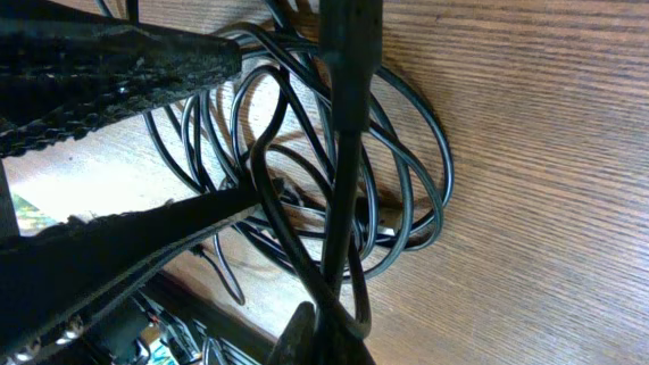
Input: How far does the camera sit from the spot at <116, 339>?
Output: 39.6 cm
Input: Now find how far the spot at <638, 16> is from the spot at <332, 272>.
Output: 9.1 cm
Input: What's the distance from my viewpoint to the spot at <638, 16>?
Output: 8.4 cm
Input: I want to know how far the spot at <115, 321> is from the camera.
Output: 40.3 cm
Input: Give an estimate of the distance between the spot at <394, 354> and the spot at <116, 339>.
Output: 32.5 cm
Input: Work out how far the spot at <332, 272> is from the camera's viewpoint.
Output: 7.4 cm
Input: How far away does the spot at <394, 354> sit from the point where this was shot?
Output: 22.8 cm
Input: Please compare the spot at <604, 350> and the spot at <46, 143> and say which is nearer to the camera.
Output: the spot at <46, 143>
